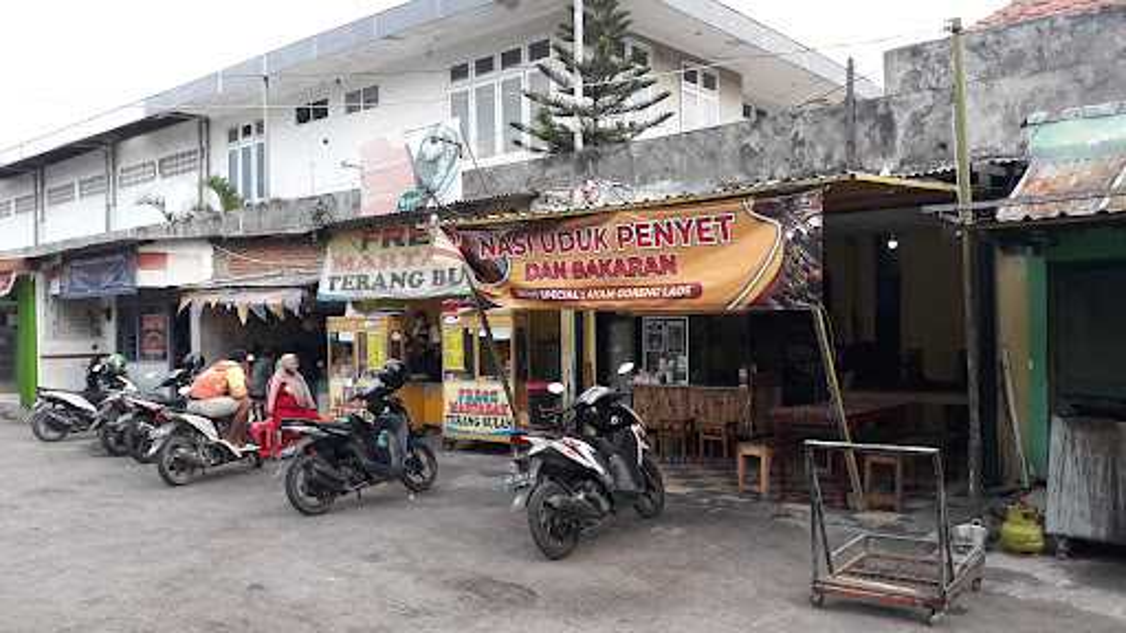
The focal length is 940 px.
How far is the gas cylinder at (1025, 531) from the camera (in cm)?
625.8
